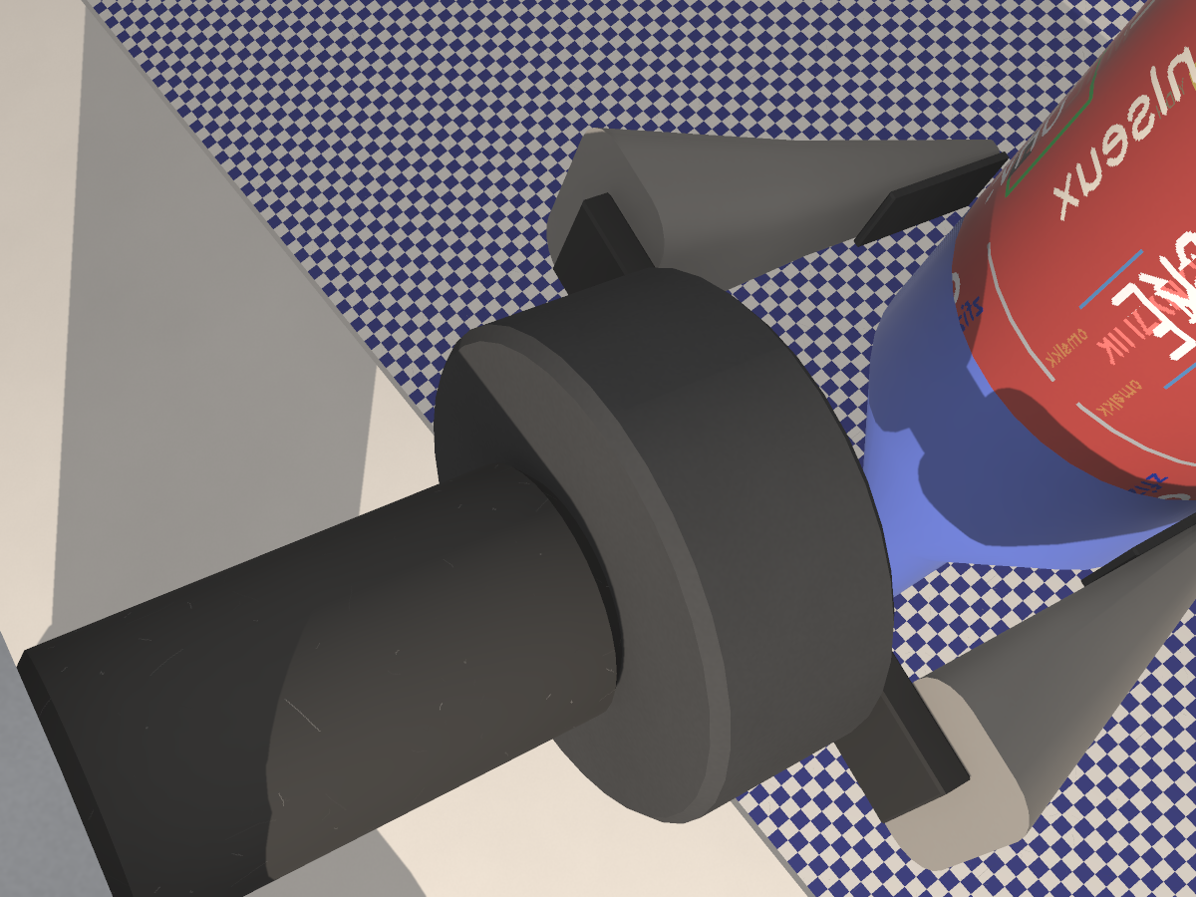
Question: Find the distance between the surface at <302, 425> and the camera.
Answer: 0.522 m

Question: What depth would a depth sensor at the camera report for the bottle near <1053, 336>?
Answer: 0.246 m

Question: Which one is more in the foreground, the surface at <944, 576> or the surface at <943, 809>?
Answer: the surface at <943, 809>

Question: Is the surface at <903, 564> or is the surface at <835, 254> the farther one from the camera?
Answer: the surface at <835, 254>

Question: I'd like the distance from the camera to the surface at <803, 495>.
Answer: 0.195 m

